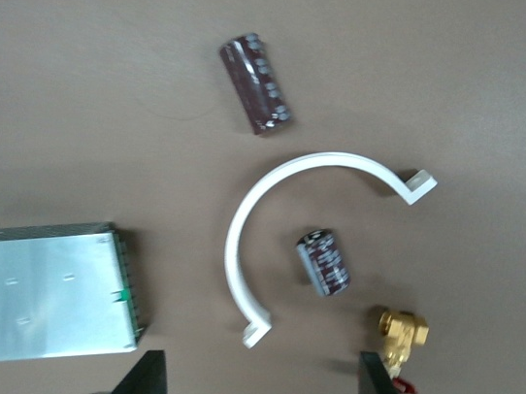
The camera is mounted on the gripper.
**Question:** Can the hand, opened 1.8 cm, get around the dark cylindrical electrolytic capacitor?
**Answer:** No.

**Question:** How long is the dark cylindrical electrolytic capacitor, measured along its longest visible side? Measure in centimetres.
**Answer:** 5.2 cm.

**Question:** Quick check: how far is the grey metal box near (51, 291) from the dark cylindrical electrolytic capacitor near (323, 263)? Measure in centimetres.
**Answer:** 20.4 cm.

